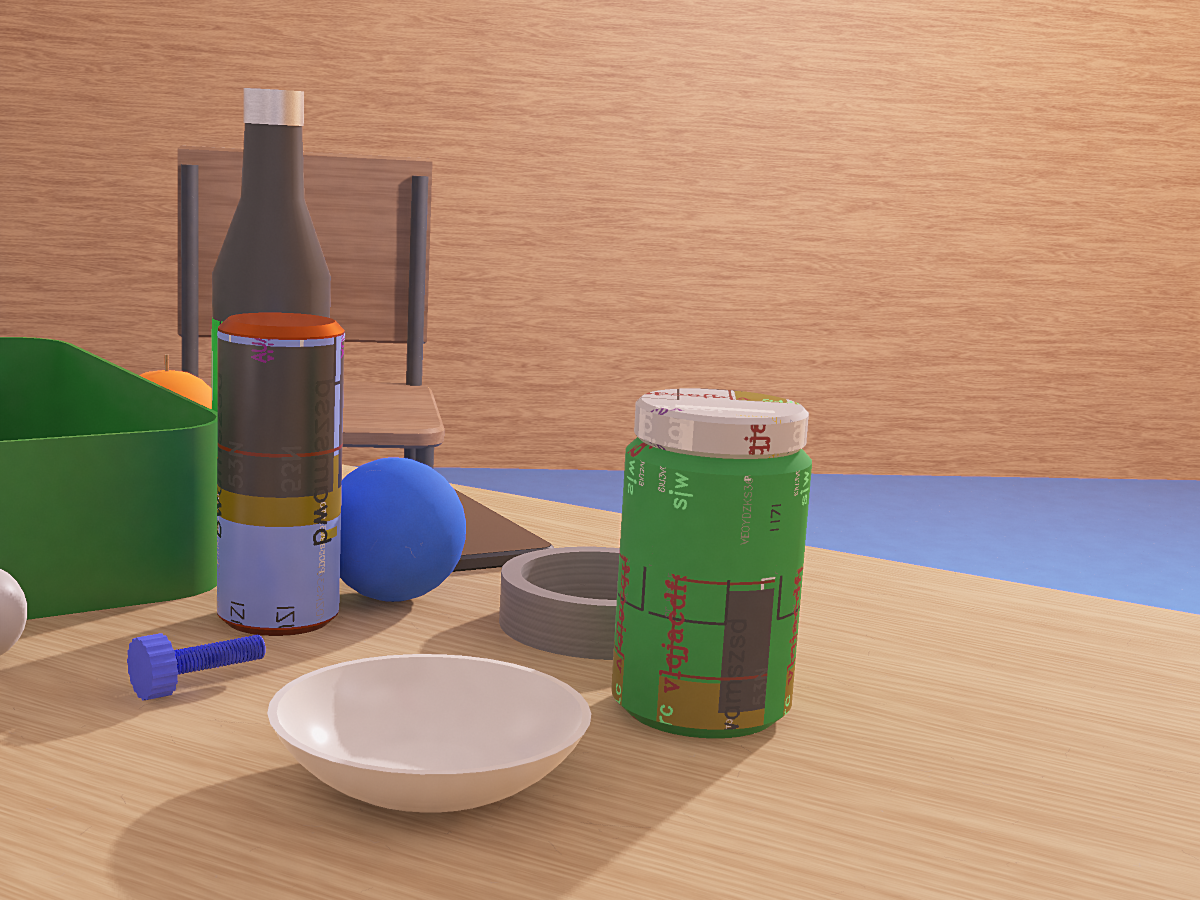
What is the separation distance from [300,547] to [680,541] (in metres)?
0.184

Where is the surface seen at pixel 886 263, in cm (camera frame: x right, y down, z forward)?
(78.6, -51.2, 423.4)

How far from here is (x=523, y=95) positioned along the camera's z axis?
3.980 meters

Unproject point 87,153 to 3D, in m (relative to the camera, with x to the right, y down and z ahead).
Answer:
(-1.275, -0.737, 3.837)

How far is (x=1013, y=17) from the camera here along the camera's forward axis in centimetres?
414.7

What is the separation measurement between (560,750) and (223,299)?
1.235 ft

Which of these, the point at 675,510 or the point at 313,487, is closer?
the point at 675,510

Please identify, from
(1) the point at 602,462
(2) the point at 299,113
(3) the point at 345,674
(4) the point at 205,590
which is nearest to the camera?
(3) the point at 345,674

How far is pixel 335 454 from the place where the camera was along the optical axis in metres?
0.662

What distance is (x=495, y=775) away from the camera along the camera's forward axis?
1.567 ft

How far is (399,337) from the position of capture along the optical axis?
2674 mm

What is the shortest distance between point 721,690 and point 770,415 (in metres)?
0.103

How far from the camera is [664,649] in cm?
56.9

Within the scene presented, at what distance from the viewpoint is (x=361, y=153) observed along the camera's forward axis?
394.4cm

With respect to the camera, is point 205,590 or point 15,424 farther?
point 15,424

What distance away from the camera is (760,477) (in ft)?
1.815

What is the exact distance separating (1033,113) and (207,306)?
8.326ft
